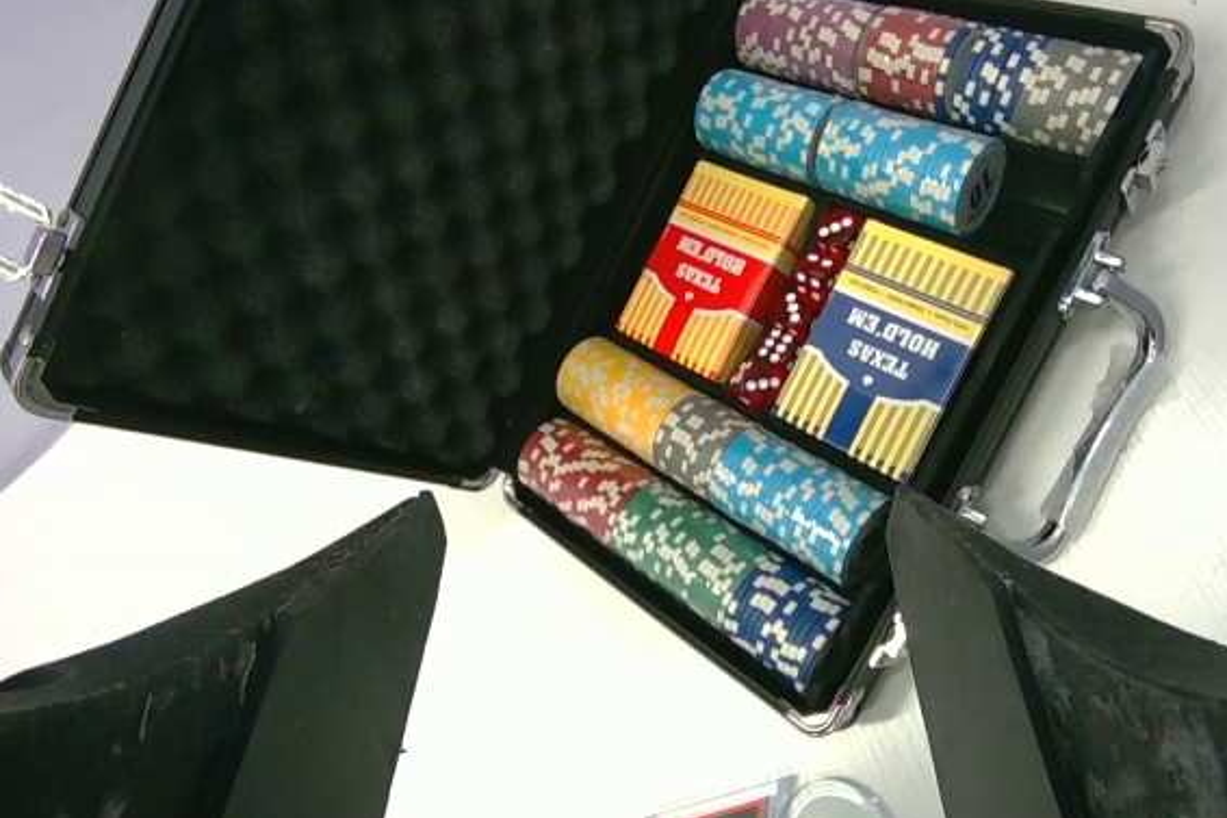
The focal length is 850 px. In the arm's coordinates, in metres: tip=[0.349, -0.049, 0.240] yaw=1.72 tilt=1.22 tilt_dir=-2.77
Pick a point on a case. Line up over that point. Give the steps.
Case: at (393, 159)
Spot straight below the gripper: (985, 586)
Offset right in the picture ≈ -0.172 m
Offset up in the picture ≈ 0.163 m
Picture right, in the arm's axes = (cos(yaw), sin(yaw)) = (cos(1.72), sin(1.72)) = (-0.149, 0.989)
Picture up, in the arm's axes = (-sin(yaw), cos(yaw)) = (-0.989, -0.149)
Move = offset right × picture right + offset up × picture up = -0.172 × (-0.149, 0.989) + 0.163 × (-0.989, -0.149) = (-0.136, -0.194) m
Target = tip + move = (0.349, -0.049) + (-0.136, -0.194) = (0.213, -0.243) m
Distance to move = √((-0.136)² + (-0.194)²) = 0.237 m
Lined up already (within 0.02 m)? 0.237 ≥ 0.02, so no
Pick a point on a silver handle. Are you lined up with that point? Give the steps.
Silver handle: at (1100, 287)
Spot straight below the gripper: (985, 586)
Offset right in the picture ≈ 0.060 m
Offset up in the picture ≈ 0.100 m
Picture right, in the arm's axes = (cos(yaw), sin(yaw)) = (cos(1.72), sin(1.72)) = (-0.149, 0.989)
Picture up, in the arm's axes = (-sin(yaw), cos(yaw)) = (-0.989, -0.149)
Move = offset right × picture right + offset up × picture up = 0.060 × (-0.149, 0.989) + 0.100 × (-0.989, -0.149) = (-0.108, 0.044) m
Target = tip + move = (0.349, -0.049) + (-0.108, 0.044) = (0.241, -0.005) m
Distance to move = √((-0.108)² + 0.044²) = 0.117 m
Lined up (within 0.02 m)? 0.117 ≥ 0.02, so no
